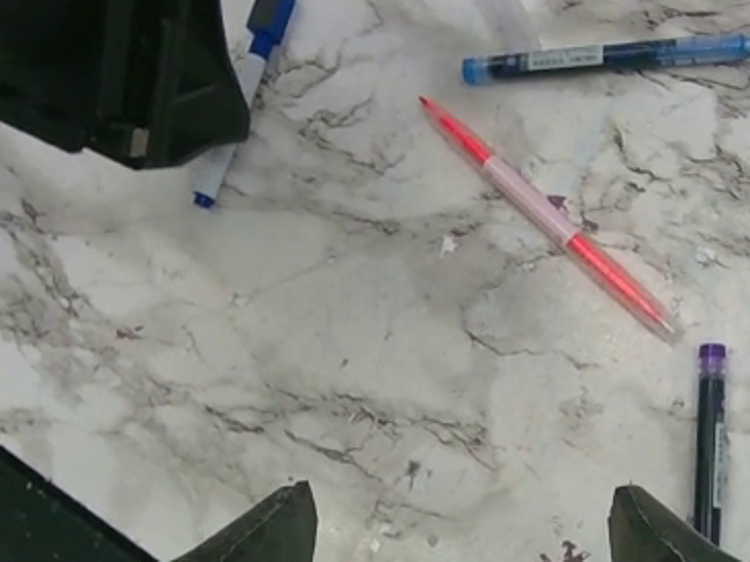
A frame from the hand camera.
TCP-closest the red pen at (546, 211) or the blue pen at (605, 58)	the red pen
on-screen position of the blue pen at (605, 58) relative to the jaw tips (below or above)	above
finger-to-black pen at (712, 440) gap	6.2 inches
